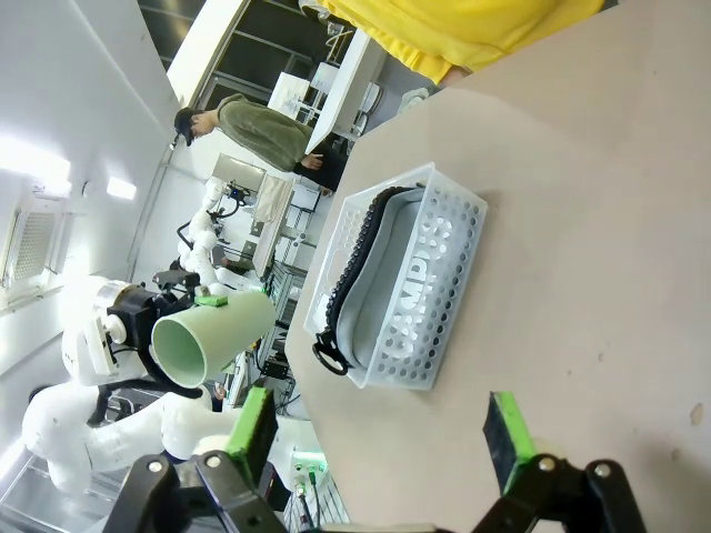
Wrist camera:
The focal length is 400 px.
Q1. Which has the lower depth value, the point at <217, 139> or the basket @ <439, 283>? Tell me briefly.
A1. Should be the basket @ <439, 283>.

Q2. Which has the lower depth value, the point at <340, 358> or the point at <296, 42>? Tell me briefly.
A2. Should be the point at <340, 358>.

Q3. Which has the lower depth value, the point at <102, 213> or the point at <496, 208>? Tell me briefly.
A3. Should be the point at <496, 208>.

